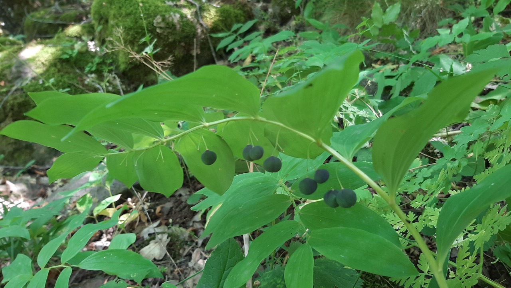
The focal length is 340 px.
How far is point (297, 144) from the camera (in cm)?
24.9
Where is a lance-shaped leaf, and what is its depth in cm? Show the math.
Position in the image: (182, 99)
Endpoints: (75, 128), (254, 87)
Size in the image = sqrt((254 - 75)^2 + (128 - 87)^2) = 184 px
Real size: about 10.0 cm
Depth = focal length * real size / size in the image = 340 * 10.0 / 184 = 18.5 cm
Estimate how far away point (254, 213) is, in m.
0.271
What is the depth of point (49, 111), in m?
0.197
